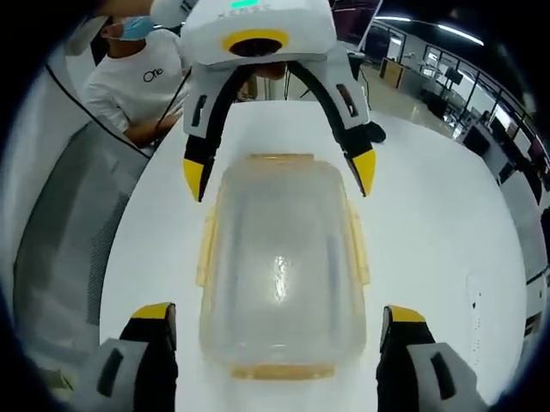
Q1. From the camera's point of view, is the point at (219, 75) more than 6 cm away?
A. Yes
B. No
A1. A

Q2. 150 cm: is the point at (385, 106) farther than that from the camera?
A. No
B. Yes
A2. B

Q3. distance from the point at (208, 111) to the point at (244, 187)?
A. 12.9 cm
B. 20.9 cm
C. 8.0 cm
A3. A

